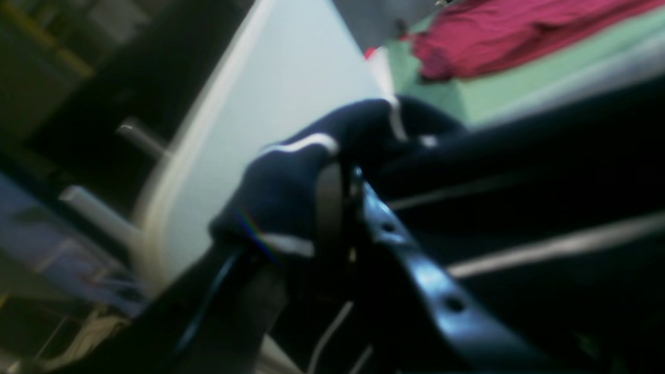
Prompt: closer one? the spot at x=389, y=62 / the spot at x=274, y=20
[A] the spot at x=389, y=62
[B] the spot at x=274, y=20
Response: [B]

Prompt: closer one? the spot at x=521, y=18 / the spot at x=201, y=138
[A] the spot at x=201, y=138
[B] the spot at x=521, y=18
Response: [A]

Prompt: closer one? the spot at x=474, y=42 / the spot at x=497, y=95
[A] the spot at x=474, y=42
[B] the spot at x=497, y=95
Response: [B]

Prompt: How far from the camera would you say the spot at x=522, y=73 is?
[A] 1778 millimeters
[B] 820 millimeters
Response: [B]

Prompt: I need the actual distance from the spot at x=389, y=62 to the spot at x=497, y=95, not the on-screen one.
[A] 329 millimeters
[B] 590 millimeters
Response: [B]

